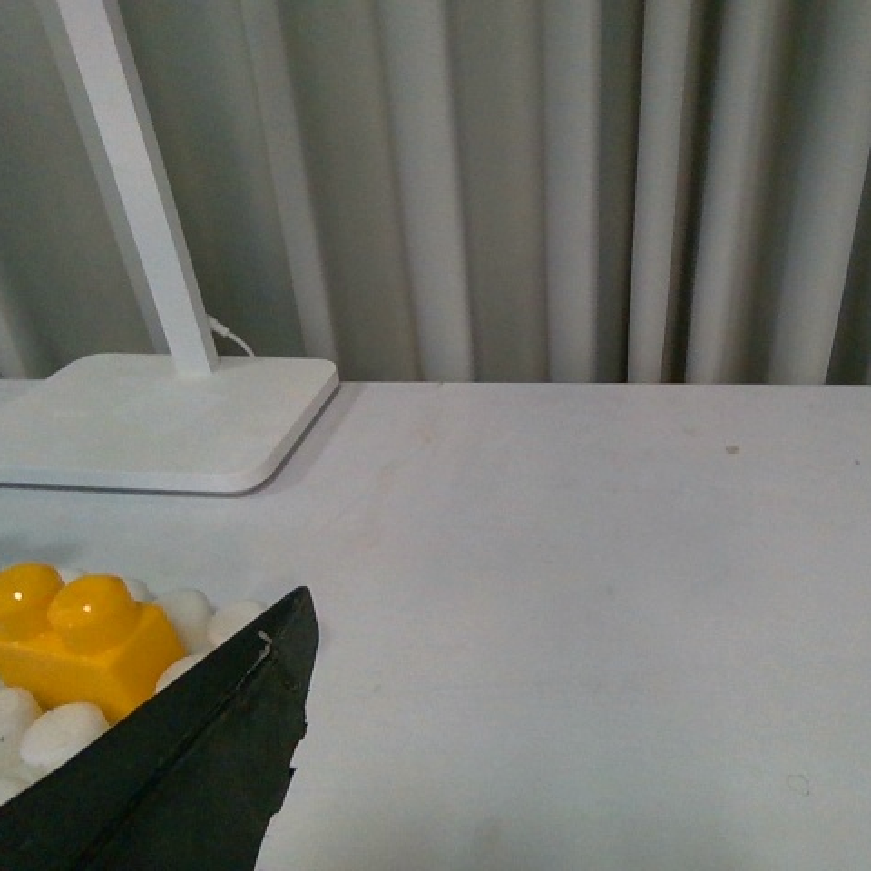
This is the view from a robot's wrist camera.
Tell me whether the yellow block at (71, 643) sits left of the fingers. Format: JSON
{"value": true}
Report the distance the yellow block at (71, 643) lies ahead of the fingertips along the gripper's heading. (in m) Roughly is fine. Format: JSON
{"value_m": 0.11}
